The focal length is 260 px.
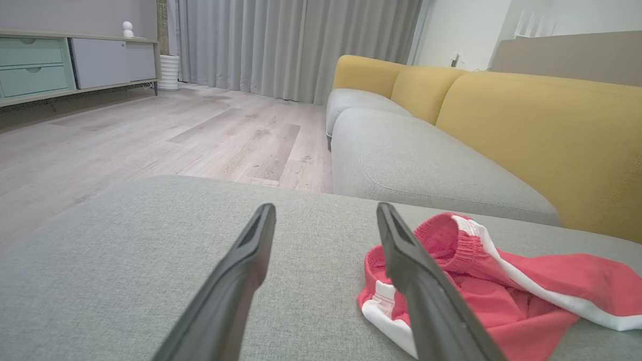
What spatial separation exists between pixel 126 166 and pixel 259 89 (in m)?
2.638

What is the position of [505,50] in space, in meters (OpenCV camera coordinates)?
(1.100, -0.778, 1.518)

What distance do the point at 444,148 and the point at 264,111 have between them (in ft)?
6.989

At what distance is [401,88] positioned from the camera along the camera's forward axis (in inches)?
94.07

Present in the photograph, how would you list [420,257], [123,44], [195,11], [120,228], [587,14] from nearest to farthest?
1. [420,257]
2. [120,228]
3. [587,14]
4. [123,44]
5. [195,11]

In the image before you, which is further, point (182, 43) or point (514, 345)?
point (182, 43)

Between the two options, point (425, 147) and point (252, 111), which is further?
point (252, 111)

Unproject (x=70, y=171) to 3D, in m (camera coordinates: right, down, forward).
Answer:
(-1.067, -0.039, 1.079)

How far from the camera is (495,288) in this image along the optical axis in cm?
22.3

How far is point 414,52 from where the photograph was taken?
3.198 meters

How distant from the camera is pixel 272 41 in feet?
10.875

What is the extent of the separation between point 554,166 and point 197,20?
12.667ft

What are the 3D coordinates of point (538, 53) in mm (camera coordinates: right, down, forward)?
(1080, -635, 1253)

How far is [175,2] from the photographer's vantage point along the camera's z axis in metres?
3.131

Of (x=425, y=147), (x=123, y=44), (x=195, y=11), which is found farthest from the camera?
(x=195, y=11)

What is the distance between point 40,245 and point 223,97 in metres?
3.048

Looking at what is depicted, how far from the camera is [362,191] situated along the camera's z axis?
65.8 cm

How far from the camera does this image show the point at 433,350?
6.1 cm

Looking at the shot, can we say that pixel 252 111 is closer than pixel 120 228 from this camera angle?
No

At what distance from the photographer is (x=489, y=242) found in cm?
23.3

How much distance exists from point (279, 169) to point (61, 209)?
34.83 inches

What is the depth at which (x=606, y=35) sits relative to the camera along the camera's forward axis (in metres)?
0.916

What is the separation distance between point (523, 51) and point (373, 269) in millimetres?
1703
